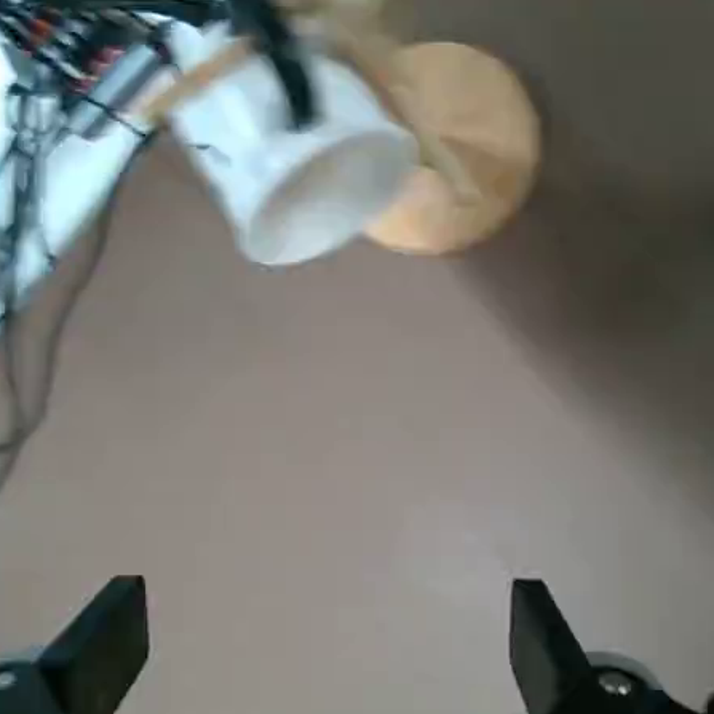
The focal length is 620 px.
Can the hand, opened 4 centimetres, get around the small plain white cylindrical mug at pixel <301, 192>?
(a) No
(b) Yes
a
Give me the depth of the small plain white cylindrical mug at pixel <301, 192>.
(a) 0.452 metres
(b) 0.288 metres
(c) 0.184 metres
b
